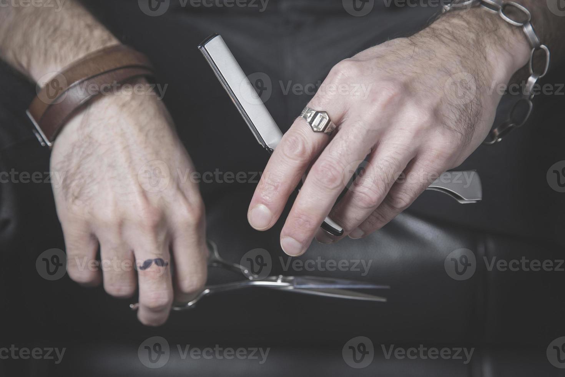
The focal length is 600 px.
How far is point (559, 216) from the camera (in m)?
0.363
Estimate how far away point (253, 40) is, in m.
0.440
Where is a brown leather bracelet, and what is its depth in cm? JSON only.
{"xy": [82, 86], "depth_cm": 33.1}
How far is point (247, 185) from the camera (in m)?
0.397
